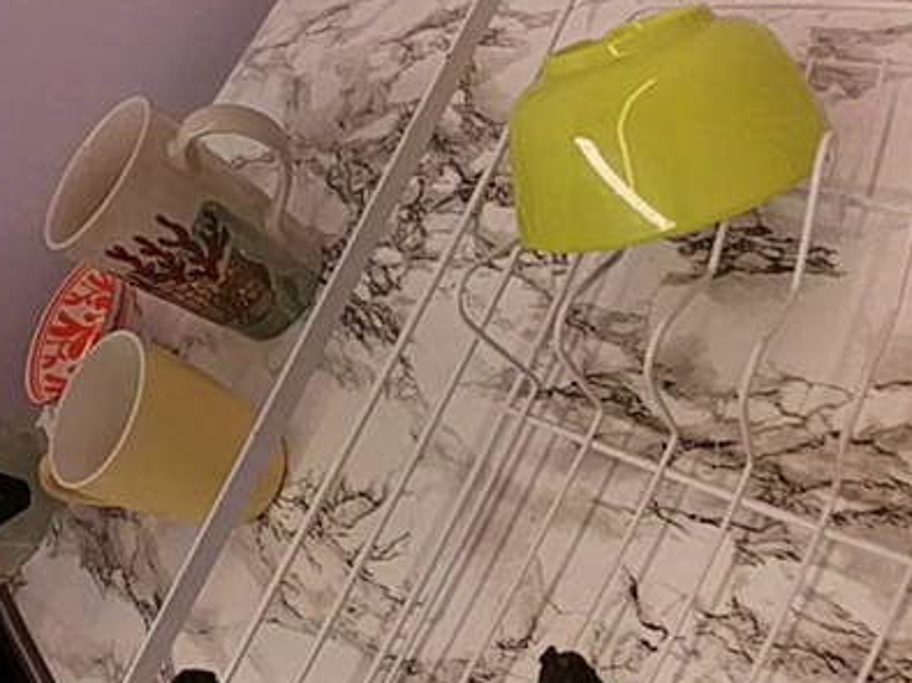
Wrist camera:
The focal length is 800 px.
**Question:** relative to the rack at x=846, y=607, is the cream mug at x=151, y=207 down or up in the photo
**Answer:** Up.

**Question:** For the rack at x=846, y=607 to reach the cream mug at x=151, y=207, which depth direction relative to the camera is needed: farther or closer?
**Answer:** Farther.

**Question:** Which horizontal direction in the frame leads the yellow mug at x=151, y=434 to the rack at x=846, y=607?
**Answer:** Right.

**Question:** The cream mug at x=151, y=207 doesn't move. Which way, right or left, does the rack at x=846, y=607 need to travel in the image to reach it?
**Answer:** Left.

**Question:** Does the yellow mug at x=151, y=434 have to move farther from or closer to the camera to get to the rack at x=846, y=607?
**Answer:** Closer.

